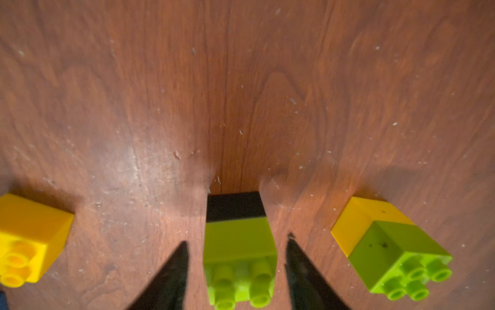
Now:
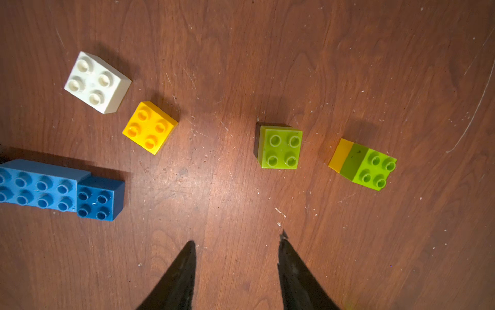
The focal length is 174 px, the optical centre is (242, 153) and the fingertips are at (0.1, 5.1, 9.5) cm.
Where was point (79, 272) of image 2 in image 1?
out of view
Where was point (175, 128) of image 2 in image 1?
[73, 222]
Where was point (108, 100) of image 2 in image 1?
out of view
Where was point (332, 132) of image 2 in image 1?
[337, 190]
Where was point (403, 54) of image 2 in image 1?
[486, 45]
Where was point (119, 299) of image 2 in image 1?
out of view
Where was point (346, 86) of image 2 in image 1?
[365, 120]
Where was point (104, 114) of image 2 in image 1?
out of view
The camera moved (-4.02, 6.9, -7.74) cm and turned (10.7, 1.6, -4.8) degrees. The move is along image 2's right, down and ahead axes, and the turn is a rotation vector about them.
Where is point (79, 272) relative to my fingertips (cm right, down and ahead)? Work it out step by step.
Match in image 1: out of view, so can't triangulate
Depth by eye ≈ 19.7 cm
Right of the camera ≈ -18.6 cm
Down from the camera ≈ 12.5 cm
Offset = (right, down, depth) - fingertips = (-18.6, 12.5, 19.7) - (0.1, 5.1, 9.5) = (-18.7, 7.4, 10.2) cm
Between the fingers? no
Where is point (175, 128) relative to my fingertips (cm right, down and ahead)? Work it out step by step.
Match in image 1: (73, 222)
Lens distortion: small
Corrected for the turn = (73, 222) rotated by (-10.7, -1.6, 4.8) degrees = (39, 249)
Disparity in x = 39 - 175 = -136 px
Pixels from centre = 39 - 242 = -203 px
Depth = (focal length × move right - pixels from centre × move ahead) / disparity = (174 × (-4.02) - (-203) × (-7.74)) / (-136) = (-699.48 - 1571.22) / (-136) = -2270.7 / (-136) = 16.7 cm
Right of the camera ≈ -6.4 cm
Down from the camera ≈ -2.2 cm
Offset = (right, down, depth) - fingertips = (-6.4, -2.2, 16.7) - (0.1, 5.1, 9.5) = (-6.5, -7.3, 7.2) cm
Between the fingers? no
